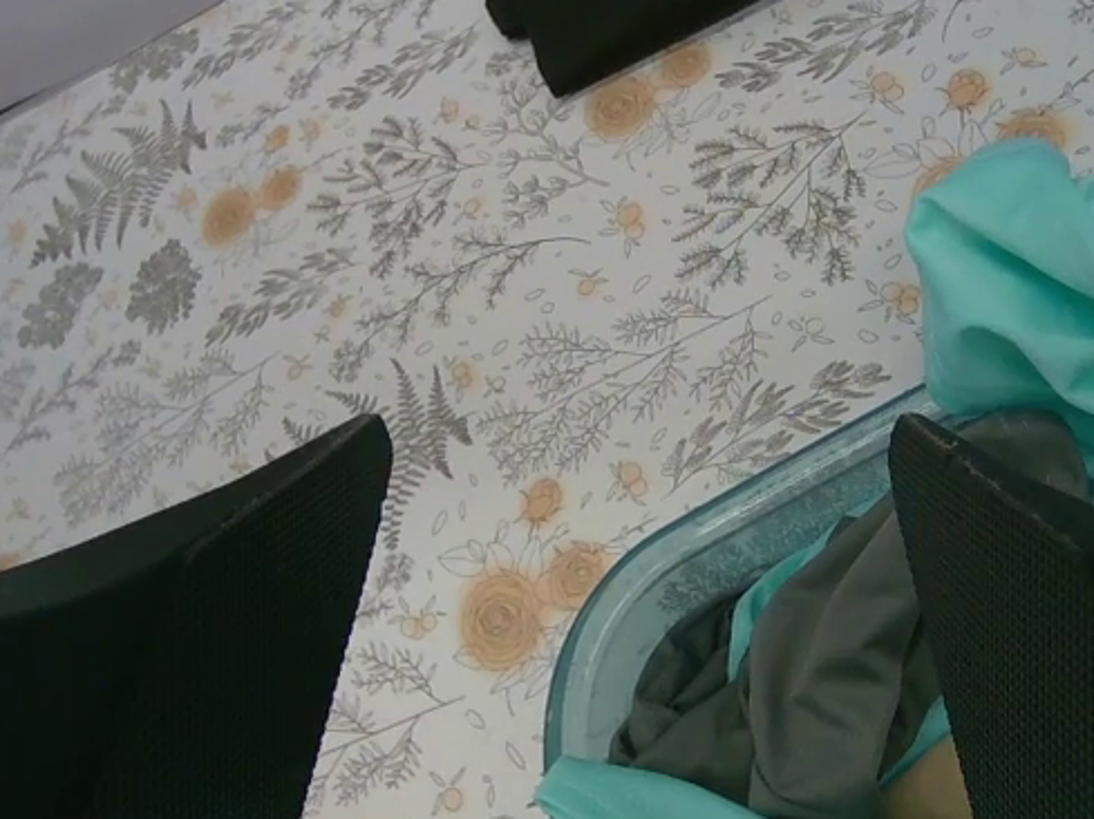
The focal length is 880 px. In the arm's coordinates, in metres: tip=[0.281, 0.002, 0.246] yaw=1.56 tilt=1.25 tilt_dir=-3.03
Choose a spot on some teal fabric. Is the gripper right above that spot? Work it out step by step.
Teal fabric: at (611, 806)
Spot straight below the gripper: (817, 547)
Gap right in the picture: about -0.060 m
Gap up in the picture: about -0.078 m
Picture right, in the arm's axes = (cos(yaw), sin(yaw)) = (cos(1.56), sin(1.56)) = (0.011, 1.000)
Picture up, in the arm's axes = (-sin(yaw), cos(yaw)) = (-1.000, 0.011)
Move = gap right * picture right + gap up * picture up = -0.060 * (0.011, 1.000) + (-0.078) * (-1.000, 0.011) = (0.077, -0.061) m
Target = tip + move = (0.281, 0.002) + (0.077, -0.061) = (0.358, -0.059) m
Length of the move = sqrt(0.077^2 + (-0.061)^2) = 0.098 m
Lined up (within 0.02 m)? 0.098 >= 0.02, so no
